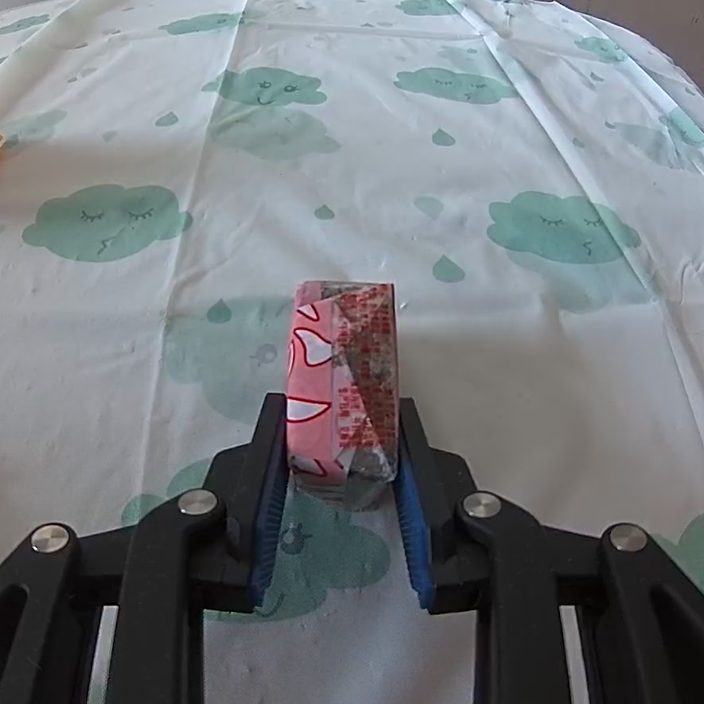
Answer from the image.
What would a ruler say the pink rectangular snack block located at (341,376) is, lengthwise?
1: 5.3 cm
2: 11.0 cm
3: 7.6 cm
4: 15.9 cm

1

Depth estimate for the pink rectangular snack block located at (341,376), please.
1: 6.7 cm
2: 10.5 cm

2

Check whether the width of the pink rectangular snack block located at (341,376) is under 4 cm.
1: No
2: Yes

2

